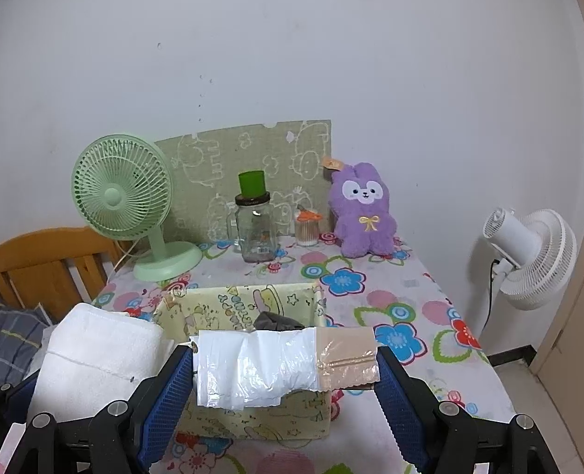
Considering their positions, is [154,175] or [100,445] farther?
[154,175]

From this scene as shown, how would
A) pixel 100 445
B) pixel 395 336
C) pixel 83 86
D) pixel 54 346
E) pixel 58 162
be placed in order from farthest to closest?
pixel 58 162 → pixel 83 86 → pixel 395 336 → pixel 54 346 → pixel 100 445

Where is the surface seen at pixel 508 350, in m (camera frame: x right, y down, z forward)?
(1.029, 0.487, 0.978)

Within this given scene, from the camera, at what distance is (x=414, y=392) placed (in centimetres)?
7.7

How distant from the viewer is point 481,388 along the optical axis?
0.852 feet

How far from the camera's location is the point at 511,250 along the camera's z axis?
567mm

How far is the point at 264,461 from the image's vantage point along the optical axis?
0.215 m

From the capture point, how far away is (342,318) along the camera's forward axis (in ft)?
1.359

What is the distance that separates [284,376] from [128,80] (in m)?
0.764

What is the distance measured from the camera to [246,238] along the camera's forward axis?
22.86 inches

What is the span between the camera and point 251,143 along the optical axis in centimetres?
64.7

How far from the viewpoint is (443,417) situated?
61mm

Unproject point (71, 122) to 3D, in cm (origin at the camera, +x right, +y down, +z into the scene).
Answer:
(-60.2, -34.9, 57.8)

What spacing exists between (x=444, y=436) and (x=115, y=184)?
54.0 centimetres

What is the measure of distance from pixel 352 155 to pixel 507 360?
1234mm

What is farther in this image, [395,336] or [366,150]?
[366,150]

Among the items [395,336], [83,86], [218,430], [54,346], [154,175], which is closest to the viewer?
[54,346]

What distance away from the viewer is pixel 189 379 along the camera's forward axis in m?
0.098

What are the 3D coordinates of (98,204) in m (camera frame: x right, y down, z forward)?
(-0.358, -0.073, 0.444)

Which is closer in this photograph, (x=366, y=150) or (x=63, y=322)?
(x=63, y=322)

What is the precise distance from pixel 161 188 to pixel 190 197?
21.3cm

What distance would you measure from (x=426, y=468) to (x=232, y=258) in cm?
60.8

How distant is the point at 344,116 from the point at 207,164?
343 millimetres
